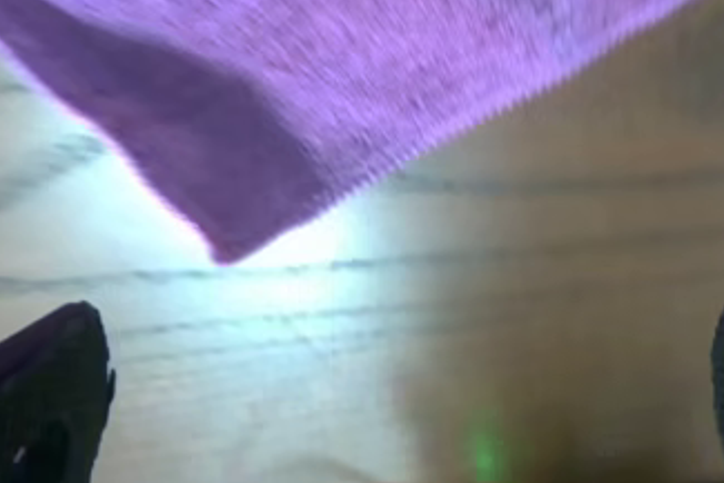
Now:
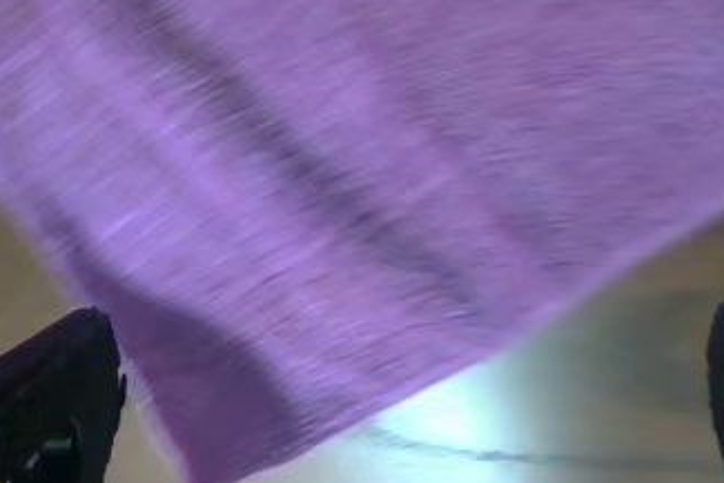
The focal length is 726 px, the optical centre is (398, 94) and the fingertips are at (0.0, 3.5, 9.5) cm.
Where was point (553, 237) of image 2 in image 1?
out of view
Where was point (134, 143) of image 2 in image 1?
out of view
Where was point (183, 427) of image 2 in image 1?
[181, 189]
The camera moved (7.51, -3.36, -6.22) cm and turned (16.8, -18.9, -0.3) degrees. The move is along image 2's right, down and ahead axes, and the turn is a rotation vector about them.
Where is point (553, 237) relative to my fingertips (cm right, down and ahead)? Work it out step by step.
Match in image 1: out of view, so can't triangulate
Estimated depth: about 21.7 cm
Right of the camera = (x - centre x) * depth / focal length = (553 - 398) * 21.7 / 726 = 4.6 cm
Down from the camera = (y - centre y) * depth / focal length = (237 - 94) * 21.7 / 726 = 4.3 cm
From the fingertips = (right, down, depth) - fingertips = (4.6, 4.3, 21.7) - (0.0, 3.5, 9.5) = (4.6, 0.8, 12.2) cm
Between the fingers? no
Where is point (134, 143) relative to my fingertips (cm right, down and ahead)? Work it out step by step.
Match in image 1: out of view, so can't triangulate
Estimated depth: about 25.0 cm
Right of the camera = (x - centre x) * depth / focal length = (134 - 398) * 25.0 / 726 = -9.1 cm
Down from the camera = (y - centre y) * depth / focal length = (143 - 94) * 25.0 / 726 = 1.7 cm
From the fingertips = (right, down, depth) - fingertips = (-9.1, 1.7, 25.0) - (0.0, 3.5, 9.5) = (-9.1, -1.8, 15.5) cm
Between the fingers? no
